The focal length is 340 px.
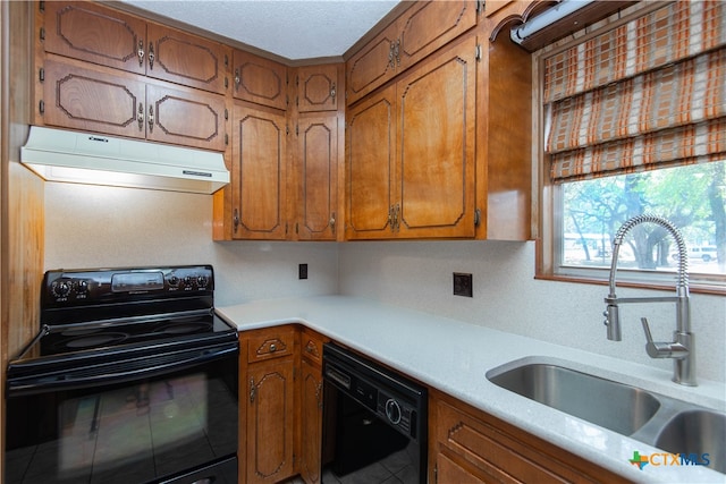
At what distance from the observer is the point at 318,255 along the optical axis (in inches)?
101

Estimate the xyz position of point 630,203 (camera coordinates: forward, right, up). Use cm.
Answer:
(124, 98, 14)

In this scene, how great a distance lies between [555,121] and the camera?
1.40 m

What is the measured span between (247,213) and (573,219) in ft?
5.46

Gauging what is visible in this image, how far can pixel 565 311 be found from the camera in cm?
132

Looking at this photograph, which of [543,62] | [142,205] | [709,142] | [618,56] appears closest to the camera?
[709,142]

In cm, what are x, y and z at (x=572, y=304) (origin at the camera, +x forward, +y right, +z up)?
(130, 81, -24)

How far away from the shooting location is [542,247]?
1.42 meters

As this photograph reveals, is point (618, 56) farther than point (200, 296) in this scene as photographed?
No

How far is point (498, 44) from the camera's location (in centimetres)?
130

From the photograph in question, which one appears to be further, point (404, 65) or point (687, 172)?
point (404, 65)

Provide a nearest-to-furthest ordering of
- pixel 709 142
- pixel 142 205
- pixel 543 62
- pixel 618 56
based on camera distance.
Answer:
pixel 709 142 < pixel 618 56 < pixel 543 62 < pixel 142 205

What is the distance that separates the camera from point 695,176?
1.08 meters

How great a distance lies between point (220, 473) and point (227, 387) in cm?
40

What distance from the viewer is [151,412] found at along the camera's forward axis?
4.54ft

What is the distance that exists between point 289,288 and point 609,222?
6.28ft

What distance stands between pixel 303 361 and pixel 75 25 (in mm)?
1920

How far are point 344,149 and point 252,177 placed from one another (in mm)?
576

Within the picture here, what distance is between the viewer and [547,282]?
1.38 m

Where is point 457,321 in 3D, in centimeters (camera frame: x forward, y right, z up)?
(173, 49, -41)

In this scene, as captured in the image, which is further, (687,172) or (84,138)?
(84,138)

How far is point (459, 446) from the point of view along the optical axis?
985 mm

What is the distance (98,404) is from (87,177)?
1072 mm
